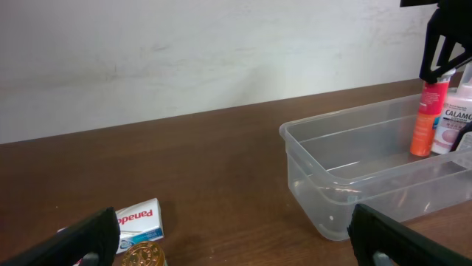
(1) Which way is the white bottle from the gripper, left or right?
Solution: right
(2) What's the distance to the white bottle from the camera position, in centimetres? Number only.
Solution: 34.8
